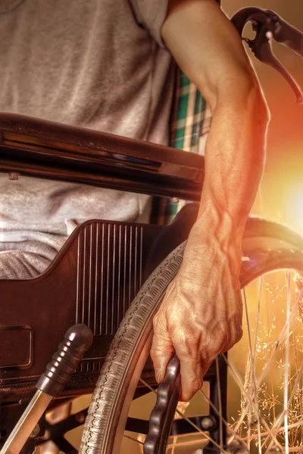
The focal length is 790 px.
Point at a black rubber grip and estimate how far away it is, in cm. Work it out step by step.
Position in the image: (65, 359)
Edge pixels: (45, 393), (86, 326)
Size in pixels = √((86 − 45)² + (393 − 326)²) = 79 px
Real size ≈ 8.0 cm
Distance = focal length × real size ÷ size in pixels = 790 × 8.0 ÷ 79 = 80.0 cm
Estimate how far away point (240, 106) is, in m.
0.969
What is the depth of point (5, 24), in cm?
115.7
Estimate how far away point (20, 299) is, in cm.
82.6
